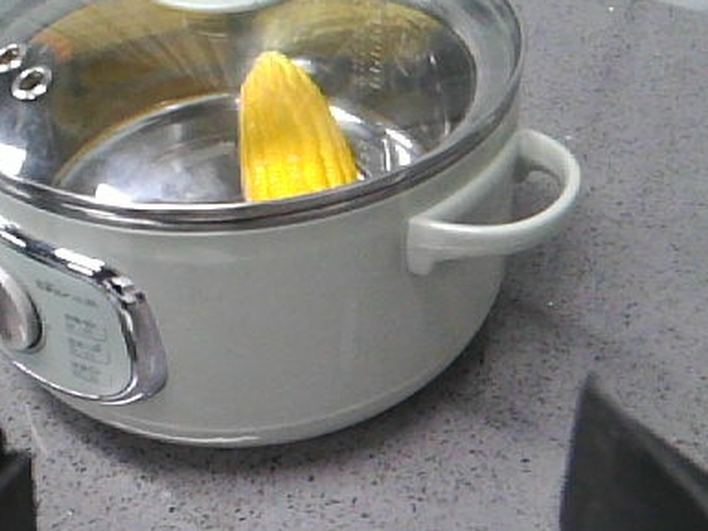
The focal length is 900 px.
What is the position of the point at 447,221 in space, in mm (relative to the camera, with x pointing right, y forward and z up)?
(32, 314, 15)

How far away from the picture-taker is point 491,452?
38.7cm

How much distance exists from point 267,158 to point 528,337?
151mm

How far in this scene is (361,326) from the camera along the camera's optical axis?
33.1cm

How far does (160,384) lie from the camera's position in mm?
328

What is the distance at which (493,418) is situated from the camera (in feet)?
1.315

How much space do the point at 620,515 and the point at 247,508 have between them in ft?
0.924

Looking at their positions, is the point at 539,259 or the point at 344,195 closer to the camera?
the point at 344,195

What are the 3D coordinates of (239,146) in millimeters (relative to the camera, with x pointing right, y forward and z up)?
(-52, 410, 55)

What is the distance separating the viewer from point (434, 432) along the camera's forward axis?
39.5cm

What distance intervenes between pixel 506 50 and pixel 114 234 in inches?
6.75

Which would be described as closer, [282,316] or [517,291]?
[282,316]

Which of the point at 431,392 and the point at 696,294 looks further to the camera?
the point at 696,294

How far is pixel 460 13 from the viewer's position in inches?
15.58

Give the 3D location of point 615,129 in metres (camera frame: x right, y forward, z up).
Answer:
(0.157, 0.565, 0.083)

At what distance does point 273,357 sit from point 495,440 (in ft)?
0.389

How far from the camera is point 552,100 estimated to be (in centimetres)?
58.9

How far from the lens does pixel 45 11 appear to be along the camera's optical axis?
411 millimetres

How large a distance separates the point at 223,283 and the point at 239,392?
0.176 feet

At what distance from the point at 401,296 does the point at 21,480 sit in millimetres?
231

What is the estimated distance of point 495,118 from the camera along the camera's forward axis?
0.328 m

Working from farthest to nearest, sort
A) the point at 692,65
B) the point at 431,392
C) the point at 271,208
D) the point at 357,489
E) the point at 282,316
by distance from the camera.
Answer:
the point at 692,65
the point at 431,392
the point at 357,489
the point at 282,316
the point at 271,208

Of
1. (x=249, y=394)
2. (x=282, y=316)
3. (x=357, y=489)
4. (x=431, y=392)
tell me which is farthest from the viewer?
(x=431, y=392)
